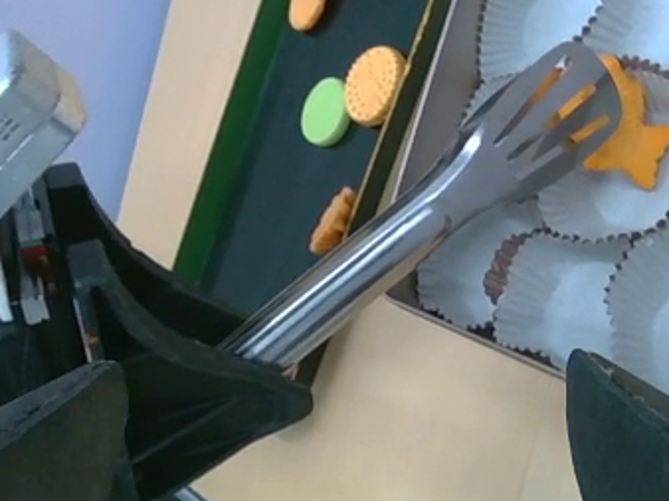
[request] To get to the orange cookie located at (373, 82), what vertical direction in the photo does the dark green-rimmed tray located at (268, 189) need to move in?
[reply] up
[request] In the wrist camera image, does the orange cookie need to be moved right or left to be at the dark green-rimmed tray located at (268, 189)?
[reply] left
